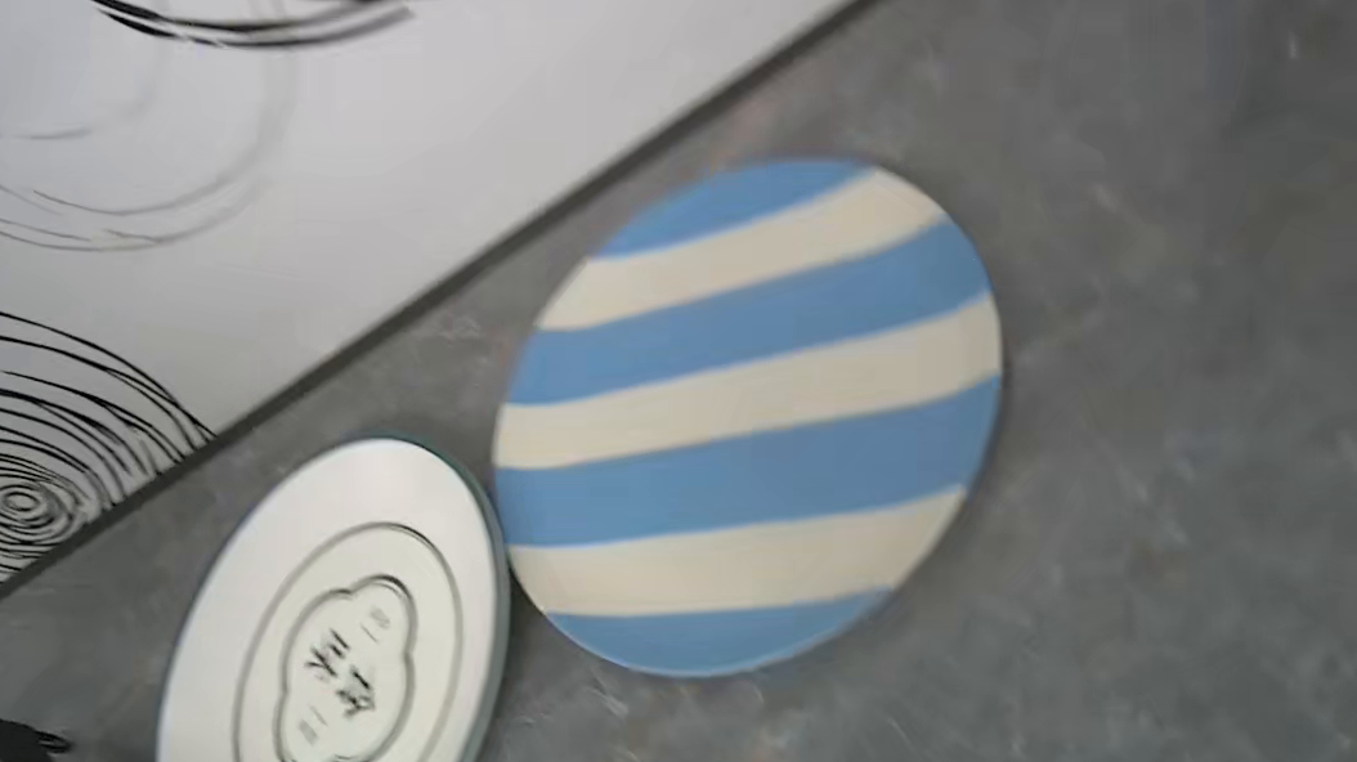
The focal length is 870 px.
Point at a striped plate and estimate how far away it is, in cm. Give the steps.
Position in the image: (752, 391)
Edges: (543, 609), (953, 223)
Span in pixels = sqrt((953 - 543)**2 + (609 - 223)**2) = 563 px
True span ~ 19.7 cm
Distance from the camera = focal length * true span / span in pixels = 870 * 19.7 / 563 = 30.4 cm
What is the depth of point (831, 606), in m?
0.275
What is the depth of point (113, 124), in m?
0.401
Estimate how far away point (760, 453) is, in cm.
31.5
